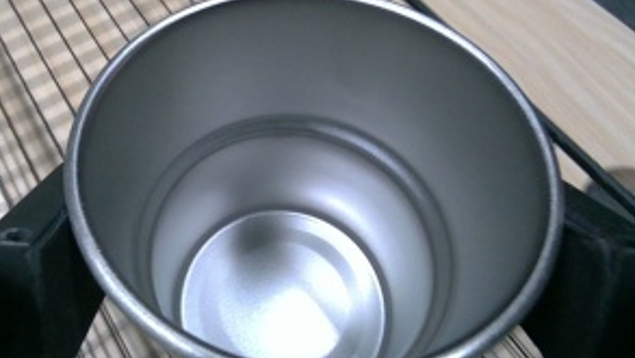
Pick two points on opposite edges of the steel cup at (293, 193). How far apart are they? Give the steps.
Real span ≈ 7.4 cm
Opposite edges: (71, 213), (557, 171)
Span in pixels = √((557 − 71)² + (213 − 171)²) = 488 px
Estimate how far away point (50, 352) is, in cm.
7.0
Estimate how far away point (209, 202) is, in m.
0.13
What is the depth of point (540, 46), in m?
0.23
